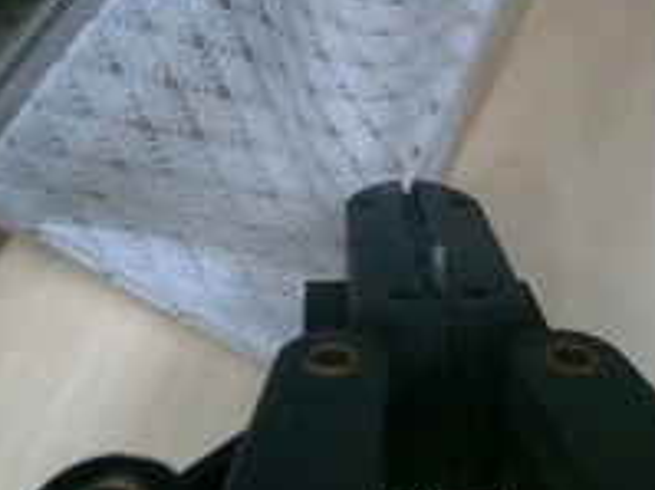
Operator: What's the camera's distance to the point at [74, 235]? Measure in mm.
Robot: 92
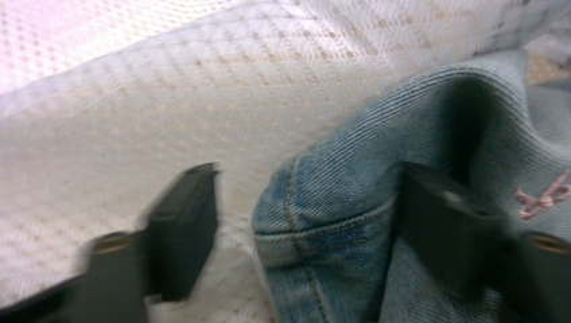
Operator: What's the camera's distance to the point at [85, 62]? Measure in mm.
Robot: 156
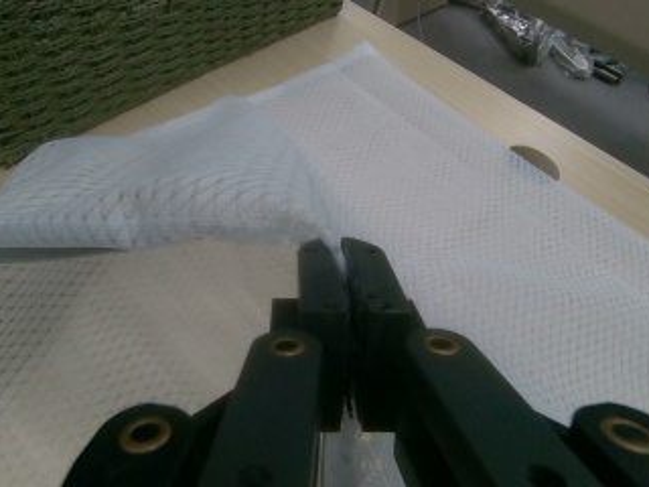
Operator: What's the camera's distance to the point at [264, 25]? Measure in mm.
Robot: 394
